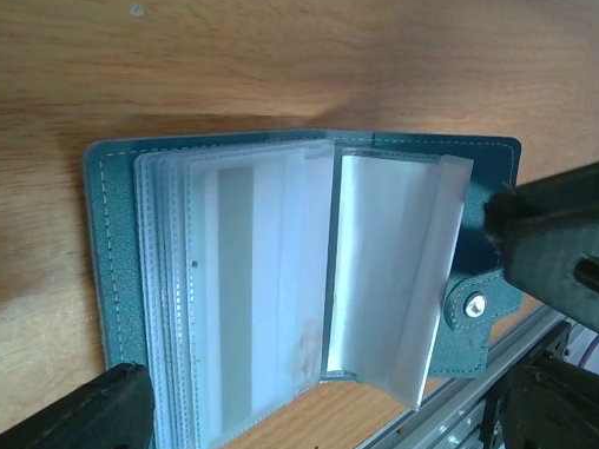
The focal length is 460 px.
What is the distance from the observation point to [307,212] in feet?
0.506

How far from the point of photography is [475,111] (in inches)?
9.77

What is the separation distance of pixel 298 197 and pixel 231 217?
2.7cm

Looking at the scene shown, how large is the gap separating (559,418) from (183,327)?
0.310 feet

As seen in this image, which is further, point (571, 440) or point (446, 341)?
point (446, 341)

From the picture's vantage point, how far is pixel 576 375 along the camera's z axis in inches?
15.95

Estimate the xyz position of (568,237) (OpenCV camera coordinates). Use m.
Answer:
(0.062, 0.003, 0.103)

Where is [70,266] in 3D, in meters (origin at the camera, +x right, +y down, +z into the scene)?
(-0.058, 0.011, 0.120)

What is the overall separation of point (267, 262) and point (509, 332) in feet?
1.072

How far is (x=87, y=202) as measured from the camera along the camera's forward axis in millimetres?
114

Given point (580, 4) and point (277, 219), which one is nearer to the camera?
point (277, 219)

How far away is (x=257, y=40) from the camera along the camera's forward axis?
0.142 meters

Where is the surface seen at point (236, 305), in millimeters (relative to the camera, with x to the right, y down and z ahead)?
(-19, 25, 141)

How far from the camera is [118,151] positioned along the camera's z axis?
115 millimetres

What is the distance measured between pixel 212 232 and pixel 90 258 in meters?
0.032

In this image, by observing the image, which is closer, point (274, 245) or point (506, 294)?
point (274, 245)

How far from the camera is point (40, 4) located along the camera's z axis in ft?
0.335

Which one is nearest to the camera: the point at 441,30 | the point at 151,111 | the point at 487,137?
the point at 151,111

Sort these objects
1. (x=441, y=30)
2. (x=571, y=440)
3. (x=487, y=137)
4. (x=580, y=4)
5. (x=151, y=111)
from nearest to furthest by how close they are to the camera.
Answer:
(x=571, y=440), (x=151, y=111), (x=487, y=137), (x=441, y=30), (x=580, y=4)

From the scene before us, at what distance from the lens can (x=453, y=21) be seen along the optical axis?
21.2 centimetres

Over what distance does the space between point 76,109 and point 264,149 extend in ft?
0.161

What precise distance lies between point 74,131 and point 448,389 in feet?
1.033

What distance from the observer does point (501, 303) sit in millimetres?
167
